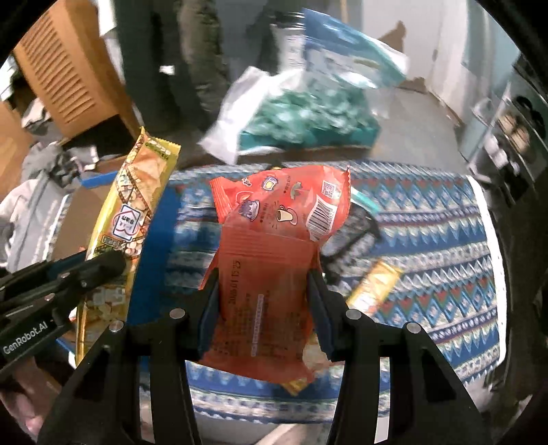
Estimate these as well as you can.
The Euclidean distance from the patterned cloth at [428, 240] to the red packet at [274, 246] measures 33.1 centimetres.
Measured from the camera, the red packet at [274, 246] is 10.7 centimetres away.
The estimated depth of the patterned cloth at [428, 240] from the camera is 28.5 centimetres.
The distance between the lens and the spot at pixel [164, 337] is 6.2 centimetres.
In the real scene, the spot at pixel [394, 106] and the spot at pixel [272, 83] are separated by 109.8 centimetres, point to point.
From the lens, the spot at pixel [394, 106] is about 104.7 centimetres away.
